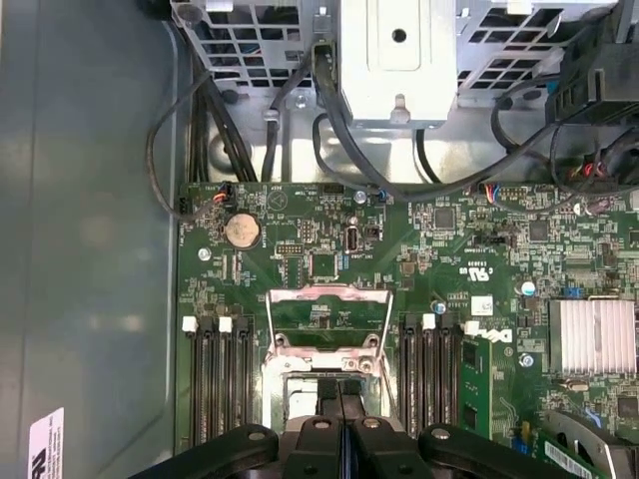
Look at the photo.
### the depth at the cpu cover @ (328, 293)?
Estimated at 9.1 inches.

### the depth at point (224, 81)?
Estimated at 9.6 inches.

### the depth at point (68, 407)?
Estimated at 5.5 inches.

